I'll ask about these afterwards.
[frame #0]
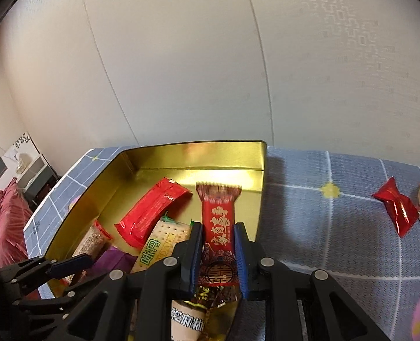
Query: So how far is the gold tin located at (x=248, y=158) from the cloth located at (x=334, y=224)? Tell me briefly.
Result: Looks like 0.144m.
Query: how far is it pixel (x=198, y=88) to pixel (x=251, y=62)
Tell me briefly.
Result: Roughly 0.117m in a straight line.
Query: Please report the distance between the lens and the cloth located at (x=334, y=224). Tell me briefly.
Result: Maybe 0.154m.
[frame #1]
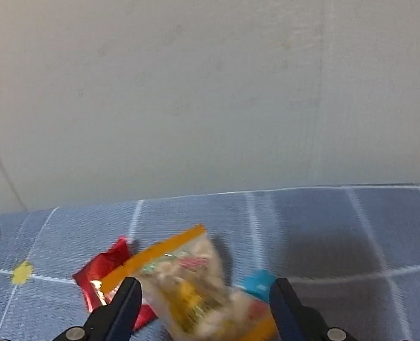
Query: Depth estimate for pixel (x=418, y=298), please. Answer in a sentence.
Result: The camera is 0.131m from pixel (x=418, y=298).
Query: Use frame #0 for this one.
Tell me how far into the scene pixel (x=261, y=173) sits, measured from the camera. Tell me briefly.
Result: Maybe 0.245m.
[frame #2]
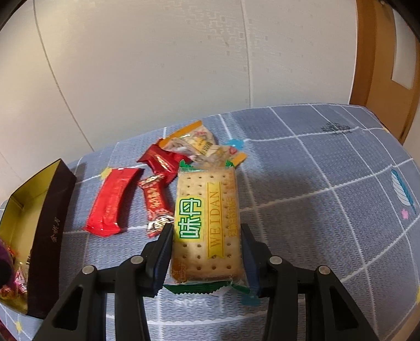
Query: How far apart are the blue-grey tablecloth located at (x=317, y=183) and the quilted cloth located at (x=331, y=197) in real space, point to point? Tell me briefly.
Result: 0.025m
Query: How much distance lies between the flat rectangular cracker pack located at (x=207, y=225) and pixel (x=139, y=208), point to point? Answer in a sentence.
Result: They're about 0.115m apart.
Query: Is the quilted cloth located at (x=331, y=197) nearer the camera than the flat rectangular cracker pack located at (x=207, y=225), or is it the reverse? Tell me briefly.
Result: The flat rectangular cracker pack, it seems.
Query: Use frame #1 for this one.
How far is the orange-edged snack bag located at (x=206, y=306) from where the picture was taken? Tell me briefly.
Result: Estimated at 0.120m.
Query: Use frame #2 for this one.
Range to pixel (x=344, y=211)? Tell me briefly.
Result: Looks like 0.146m.
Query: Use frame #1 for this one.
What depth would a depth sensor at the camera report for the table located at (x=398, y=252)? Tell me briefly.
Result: 0.168m or so.
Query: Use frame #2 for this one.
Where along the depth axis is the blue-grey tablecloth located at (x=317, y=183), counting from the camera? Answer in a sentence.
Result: Its depth is about 0.178m.
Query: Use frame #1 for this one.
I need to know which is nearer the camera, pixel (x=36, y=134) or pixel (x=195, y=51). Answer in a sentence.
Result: It's pixel (x=195, y=51).
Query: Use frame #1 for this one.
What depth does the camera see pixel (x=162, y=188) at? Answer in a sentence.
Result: Pixel (x=162, y=188) sits about 0.295m away.
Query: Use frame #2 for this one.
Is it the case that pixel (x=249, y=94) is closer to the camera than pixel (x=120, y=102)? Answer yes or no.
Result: no
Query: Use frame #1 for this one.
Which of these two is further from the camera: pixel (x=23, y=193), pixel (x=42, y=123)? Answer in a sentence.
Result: Pixel (x=23, y=193) is further away.
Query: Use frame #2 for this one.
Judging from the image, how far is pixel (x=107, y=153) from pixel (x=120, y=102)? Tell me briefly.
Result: About 0.108m, straight-line.
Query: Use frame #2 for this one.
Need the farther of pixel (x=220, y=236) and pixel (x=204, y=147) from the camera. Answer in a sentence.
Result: Pixel (x=204, y=147) is more distant.
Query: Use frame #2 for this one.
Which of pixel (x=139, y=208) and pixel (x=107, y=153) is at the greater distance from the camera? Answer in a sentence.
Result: The more distant is pixel (x=107, y=153).
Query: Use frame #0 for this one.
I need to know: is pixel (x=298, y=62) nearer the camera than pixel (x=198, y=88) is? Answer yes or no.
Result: yes
